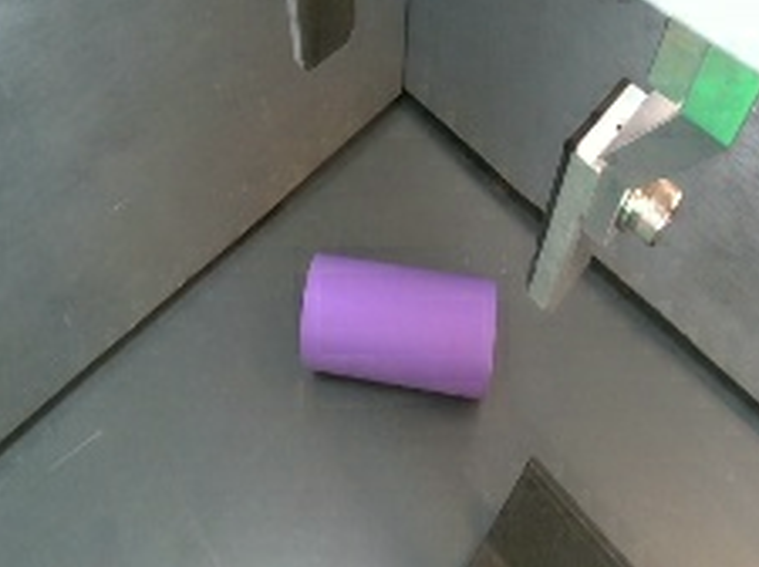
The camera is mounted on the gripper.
- camera depth of the purple cylinder seen at (362, 318) (meters): 0.27
